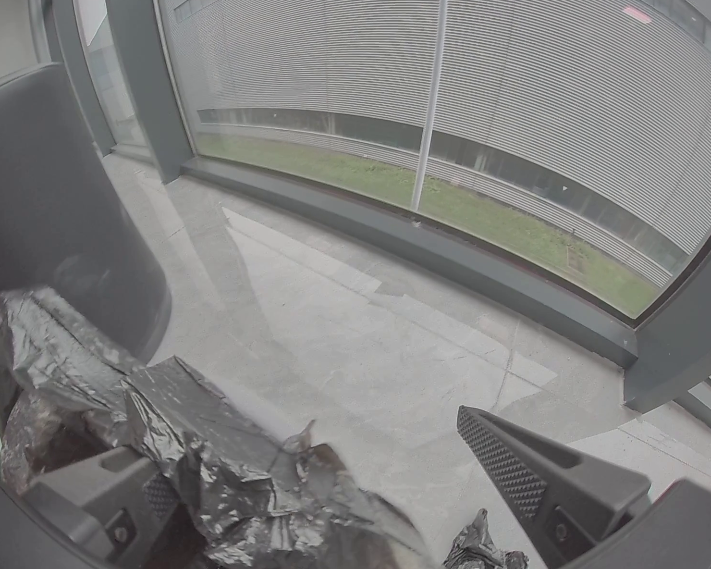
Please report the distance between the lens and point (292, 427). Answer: 29.9 centimeters.
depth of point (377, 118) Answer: 40.0 centimeters.
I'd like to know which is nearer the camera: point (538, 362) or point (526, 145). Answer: Point (526, 145).
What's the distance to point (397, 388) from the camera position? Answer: 34.2 centimeters.
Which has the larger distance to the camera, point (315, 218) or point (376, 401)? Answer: Point (315, 218).
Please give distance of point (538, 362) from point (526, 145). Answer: 35.0 centimeters.
